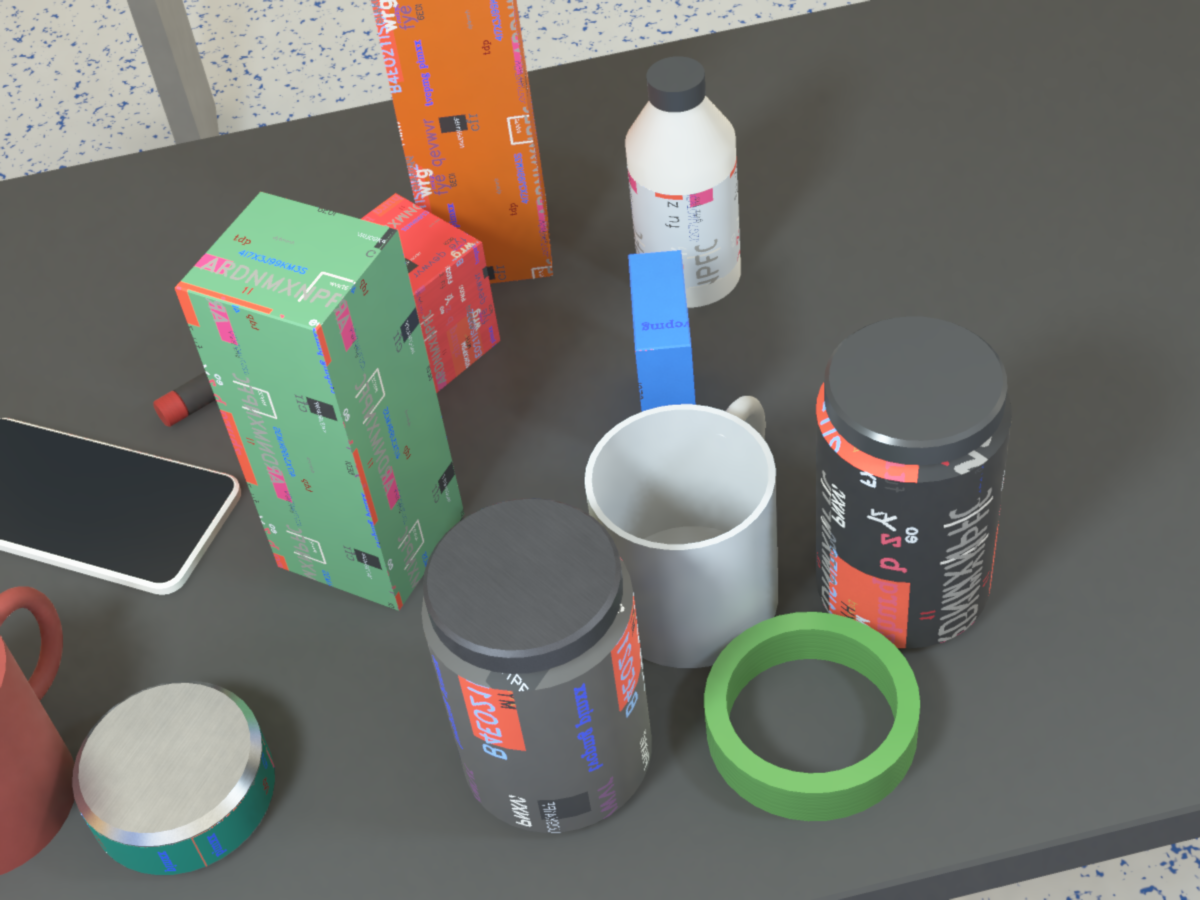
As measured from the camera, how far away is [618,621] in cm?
70.5

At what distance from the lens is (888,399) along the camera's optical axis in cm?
73.6

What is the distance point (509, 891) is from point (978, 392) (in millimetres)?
293

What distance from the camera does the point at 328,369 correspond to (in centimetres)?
74.1

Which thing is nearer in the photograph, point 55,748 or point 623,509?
point 55,748

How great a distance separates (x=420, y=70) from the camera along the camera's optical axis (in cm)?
90.4

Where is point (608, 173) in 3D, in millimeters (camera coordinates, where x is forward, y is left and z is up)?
(1075, -5, 168)

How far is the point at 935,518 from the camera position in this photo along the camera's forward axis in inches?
29.50

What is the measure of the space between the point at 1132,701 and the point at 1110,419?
17.2 centimetres

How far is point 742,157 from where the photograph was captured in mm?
1073

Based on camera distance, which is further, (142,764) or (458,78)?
(458,78)

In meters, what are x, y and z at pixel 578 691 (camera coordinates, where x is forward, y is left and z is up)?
(0.700, 0.009, -0.096)

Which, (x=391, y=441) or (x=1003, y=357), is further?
(x=1003, y=357)

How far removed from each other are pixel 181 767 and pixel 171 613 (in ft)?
0.397

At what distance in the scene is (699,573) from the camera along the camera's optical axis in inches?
30.60

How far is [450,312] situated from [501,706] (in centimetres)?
29.9

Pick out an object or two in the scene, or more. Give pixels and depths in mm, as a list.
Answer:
- box [661,329]: 858 mm

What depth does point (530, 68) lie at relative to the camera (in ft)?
8.099
